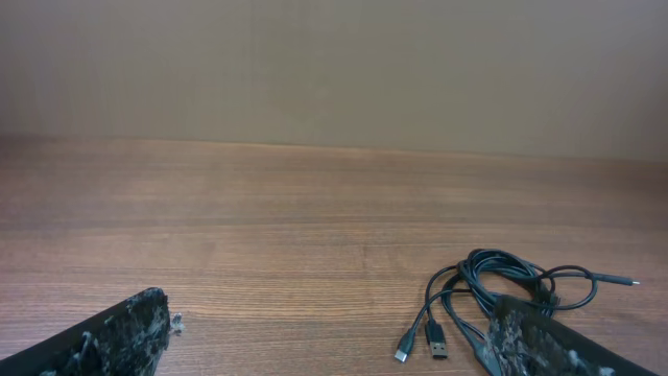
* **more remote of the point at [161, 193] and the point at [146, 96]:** The point at [146, 96]
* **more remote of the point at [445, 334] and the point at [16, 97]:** The point at [16, 97]
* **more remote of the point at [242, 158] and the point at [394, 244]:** The point at [242, 158]
